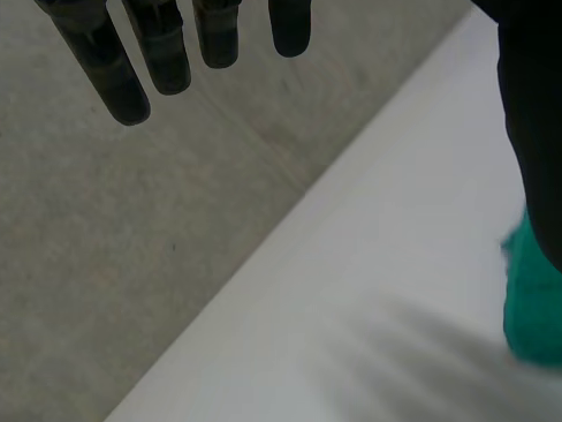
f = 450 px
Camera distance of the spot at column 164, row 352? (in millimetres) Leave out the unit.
705
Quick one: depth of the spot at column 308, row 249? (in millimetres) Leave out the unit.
574
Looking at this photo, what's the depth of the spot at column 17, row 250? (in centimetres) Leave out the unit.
64.2
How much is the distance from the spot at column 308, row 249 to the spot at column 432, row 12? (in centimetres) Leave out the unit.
52.4
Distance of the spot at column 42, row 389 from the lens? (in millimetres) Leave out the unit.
662
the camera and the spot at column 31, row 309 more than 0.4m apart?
yes
